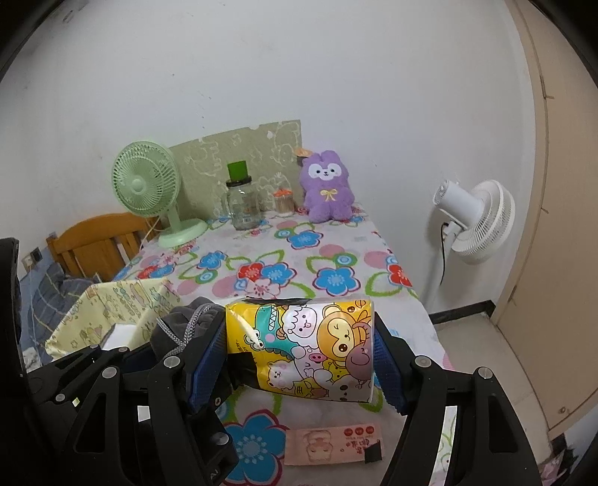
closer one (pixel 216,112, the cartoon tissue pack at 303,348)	cartoon tissue pack at 303,348
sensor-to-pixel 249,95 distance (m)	0.560
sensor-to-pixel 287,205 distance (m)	0.662
